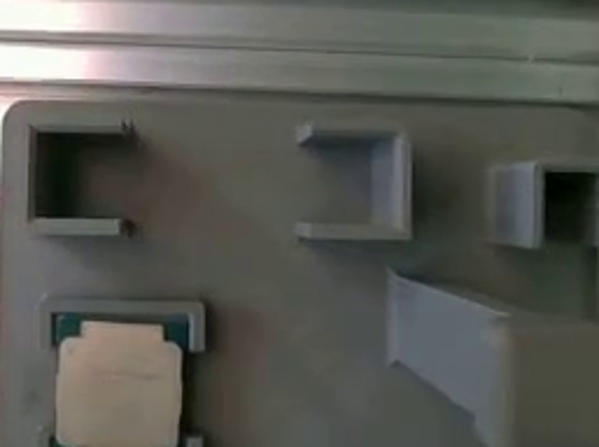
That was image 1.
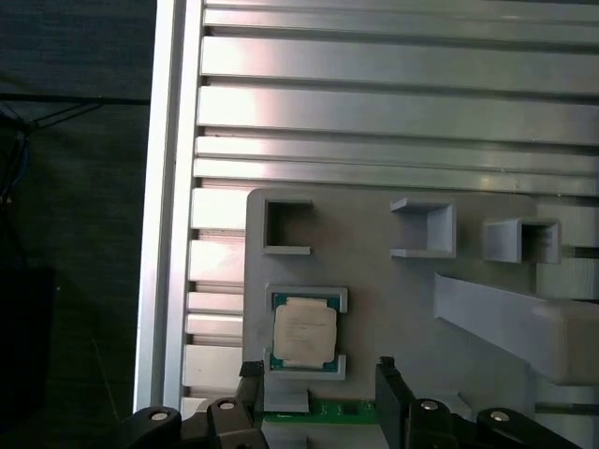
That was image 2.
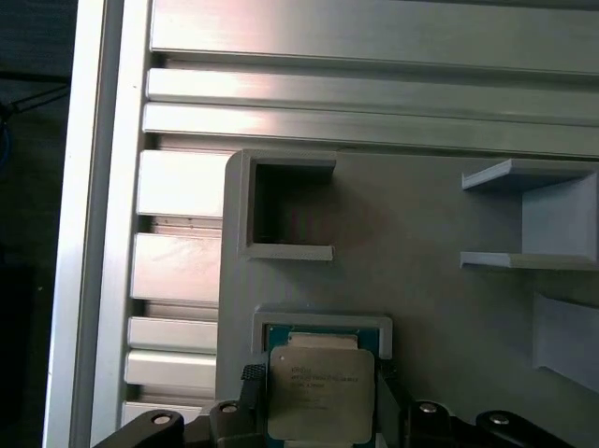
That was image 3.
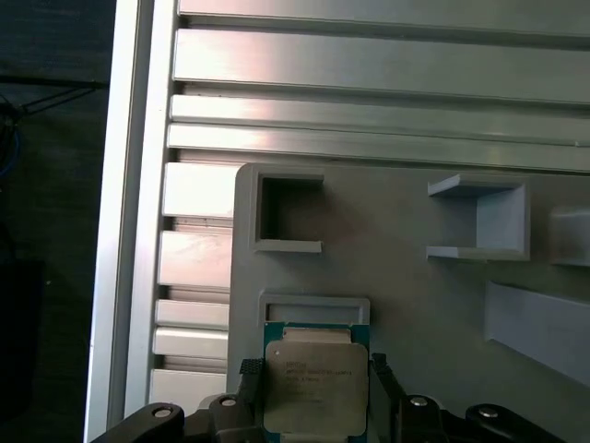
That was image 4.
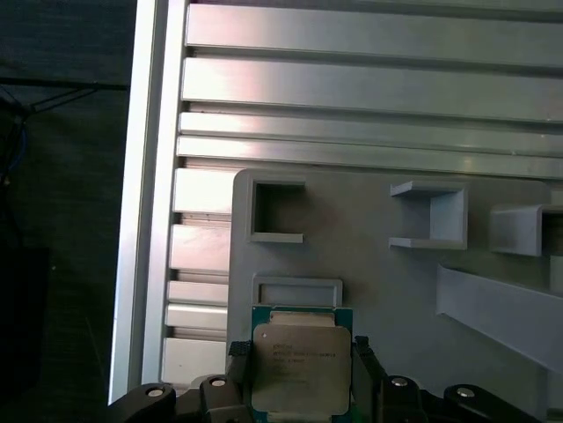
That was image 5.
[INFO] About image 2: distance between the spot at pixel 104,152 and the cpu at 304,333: 44.6 inches
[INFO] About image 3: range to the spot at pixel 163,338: 6.9 inches
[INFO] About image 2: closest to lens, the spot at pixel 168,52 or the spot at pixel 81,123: The spot at pixel 168,52
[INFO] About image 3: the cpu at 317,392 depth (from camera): 5.8 inches
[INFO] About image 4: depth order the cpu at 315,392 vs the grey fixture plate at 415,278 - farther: The grey fixture plate
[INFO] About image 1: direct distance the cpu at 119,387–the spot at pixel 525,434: 6.2 inches
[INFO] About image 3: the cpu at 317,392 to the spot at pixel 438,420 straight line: 2.2 inches
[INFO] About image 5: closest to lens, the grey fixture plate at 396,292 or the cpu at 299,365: The cpu
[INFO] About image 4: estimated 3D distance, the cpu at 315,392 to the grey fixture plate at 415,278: 3.5 inches
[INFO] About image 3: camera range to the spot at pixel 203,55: 7.1 inches
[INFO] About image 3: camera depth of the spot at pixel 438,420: 4.0 inches
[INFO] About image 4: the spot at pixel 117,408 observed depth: 8.3 inches
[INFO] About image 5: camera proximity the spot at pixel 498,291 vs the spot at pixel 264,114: The spot at pixel 498,291
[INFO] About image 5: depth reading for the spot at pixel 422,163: 9.6 inches
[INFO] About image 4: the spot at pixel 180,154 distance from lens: 8.5 inches
